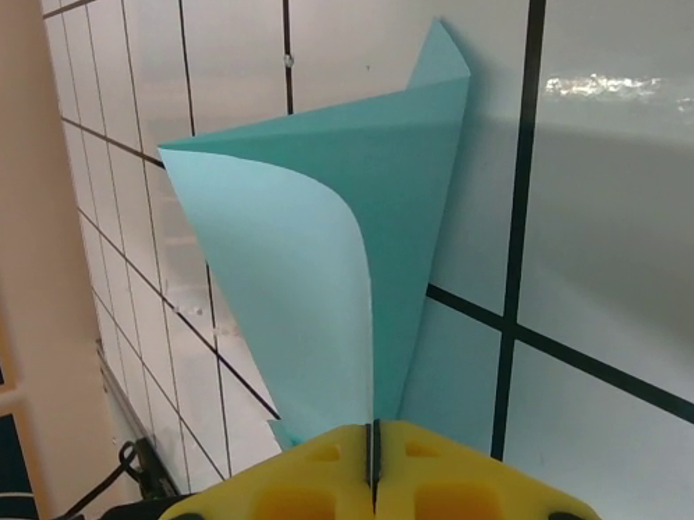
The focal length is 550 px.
**What's the 3D distance point (91, 169) to point (677, 188)?**
The vector from point (91, 169) to point (677, 188) has a length of 0.527m.

**Which is farther away in this picture, point (357, 126) or point (375, 434)?**
Of the pair point (357, 126) and point (375, 434), the one farther out is point (357, 126).

**Please tell me the depth of point (91, 169) as seen from the camera.**
From the lens, point (91, 169) is about 0.520m away.

